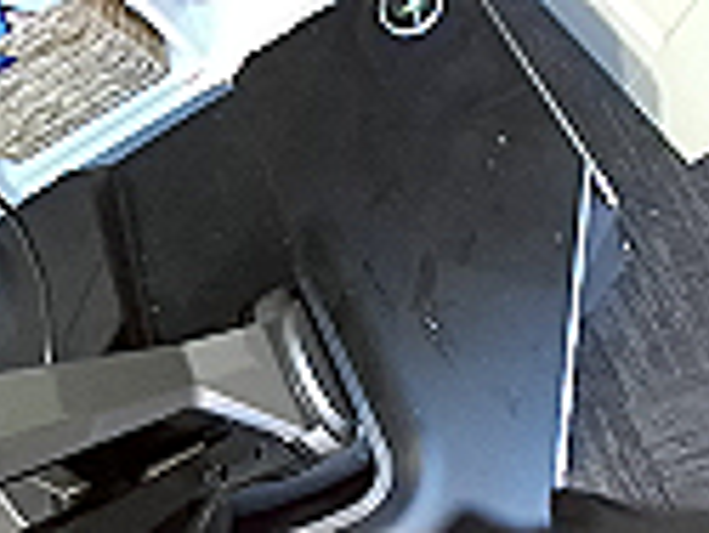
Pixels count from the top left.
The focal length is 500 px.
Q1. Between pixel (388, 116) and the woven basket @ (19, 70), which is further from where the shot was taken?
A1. The woven basket @ (19, 70)

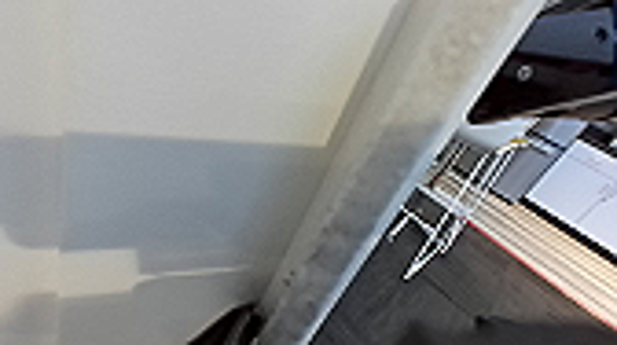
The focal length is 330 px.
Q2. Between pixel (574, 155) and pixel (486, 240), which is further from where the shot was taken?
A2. Pixel (574, 155)

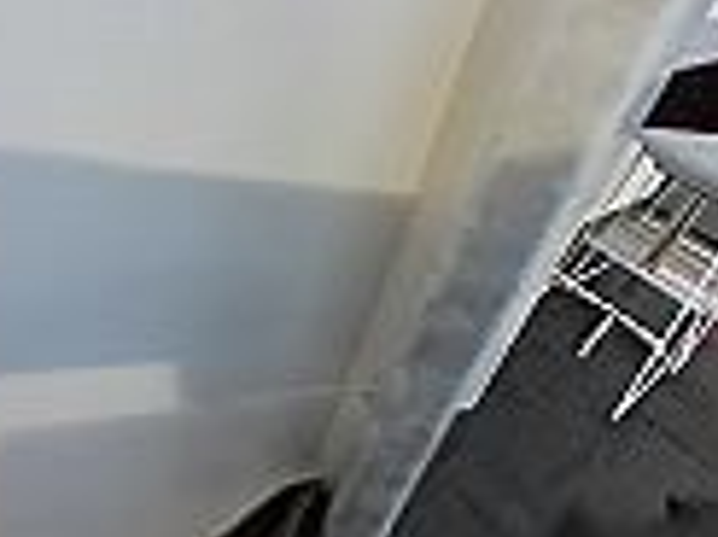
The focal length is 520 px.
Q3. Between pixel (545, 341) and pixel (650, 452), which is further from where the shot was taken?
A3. Pixel (545, 341)

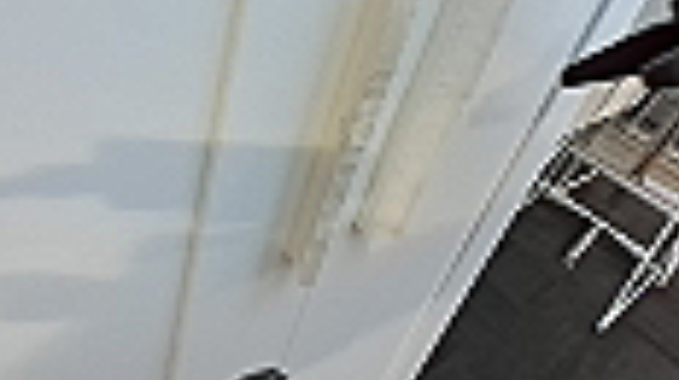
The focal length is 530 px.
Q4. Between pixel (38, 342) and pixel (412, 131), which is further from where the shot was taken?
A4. Pixel (412, 131)

